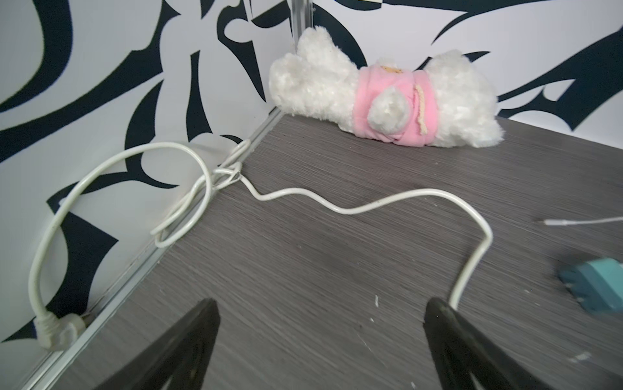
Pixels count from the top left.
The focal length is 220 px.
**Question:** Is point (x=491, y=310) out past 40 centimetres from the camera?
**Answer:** No

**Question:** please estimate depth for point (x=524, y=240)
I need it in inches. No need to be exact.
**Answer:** I'd estimate 10 inches.

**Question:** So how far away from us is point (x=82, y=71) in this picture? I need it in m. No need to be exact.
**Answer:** 0.21 metres.

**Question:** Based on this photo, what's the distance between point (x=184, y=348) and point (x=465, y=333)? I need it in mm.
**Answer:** Somewhere around 96 millimetres.

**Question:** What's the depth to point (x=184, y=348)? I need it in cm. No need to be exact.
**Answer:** It's 8 centimetres away.

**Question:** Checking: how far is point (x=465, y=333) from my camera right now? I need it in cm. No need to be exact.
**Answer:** Point (x=465, y=333) sits about 7 centimetres away.

